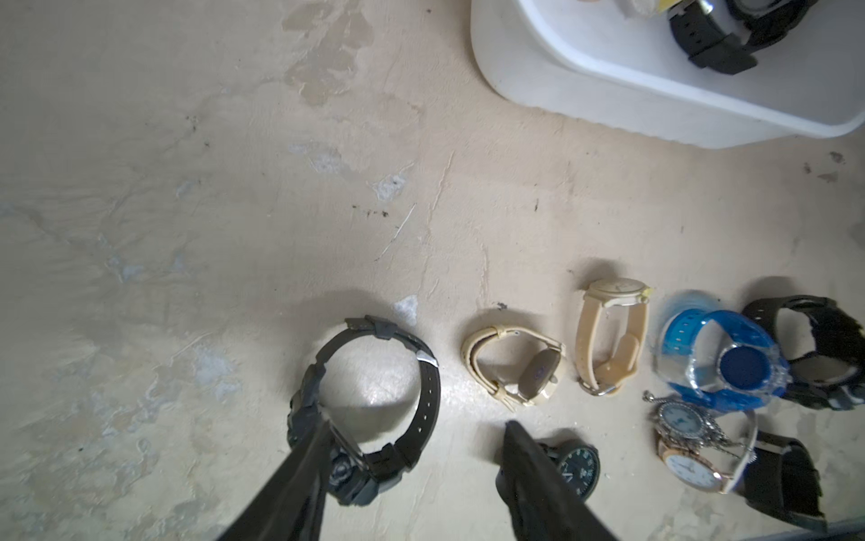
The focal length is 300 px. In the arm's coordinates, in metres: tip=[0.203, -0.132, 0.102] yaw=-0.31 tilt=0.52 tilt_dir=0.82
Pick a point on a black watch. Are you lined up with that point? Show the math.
Black watch: pixel (367, 474)
Where the gripper would land: (383, 352)
Error right in the picture ≈ -0.013 m
Error up in the picture ≈ -0.038 m
Picture right, in the arm's axes = (cos(yaw), sin(yaw)) = (cos(-0.31), sin(-0.31)) = (0.952, -0.305)
Picture up, in the arm's axes = (-sin(yaw), cos(yaw)) = (0.305, 0.952)
Move = error right * picture right + error up * picture up = -0.013 * (0.952, -0.305) + (-0.038) * (0.305, 0.952) = (-0.024, -0.032) m
New position = tip + move = (0.203, -0.132) + (-0.024, -0.032) = (0.179, -0.164) m
Length of the move = sqrt((-0.024)^2 + (-0.032)^2) = 0.040 m
Lined up (within 0.02 m)? 0.040 >= 0.02, so no
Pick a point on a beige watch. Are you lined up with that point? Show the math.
Beige watch: pixel (614, 291)
Where the gripper would land: (383, 352)
Error right in the picture ≈ 0.140 m
Error up in the picture ≈ 0.033 m
Picture right, in the arm's axes = (cos(yaw), sin(yaw)) = (cos(-0.31), sin(-0.31)) = (0.952, -0.305)
Picture up, in the arm's axes = (-sin(yaw), cos(yaw)) = (0.305, 0.952)
Move = error right * picture right + error up * picture up = 0.140 * (0.952, -0.305) + 0.033 * (0.305, 0.952) = (0.143, -0.011) m
New position = tip + move = (0.203, -0.132) + (0.143, -0.011) = (0.346, -0.143) m
Length of the move = sqrt(0.143^2 + (-0.011)^2) = 0.143 m
Lined up (within 0.02 m)? 0.143 >= 0.02, so no
